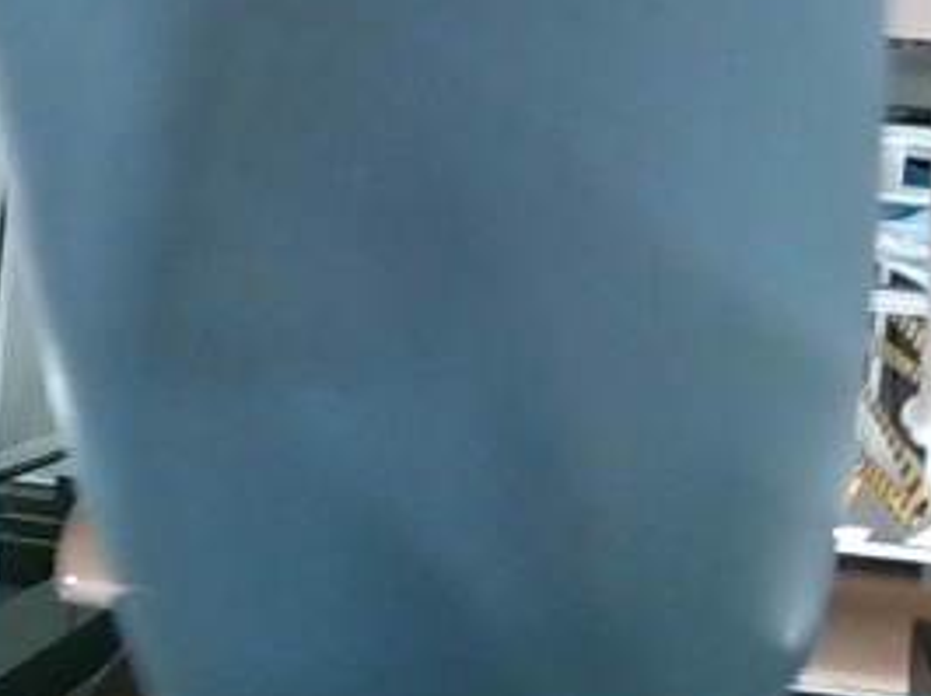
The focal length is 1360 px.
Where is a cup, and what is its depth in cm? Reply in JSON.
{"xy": [407, 47], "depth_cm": 9.9}
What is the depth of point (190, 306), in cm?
9.9
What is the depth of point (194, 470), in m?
0.099
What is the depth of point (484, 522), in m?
0.099
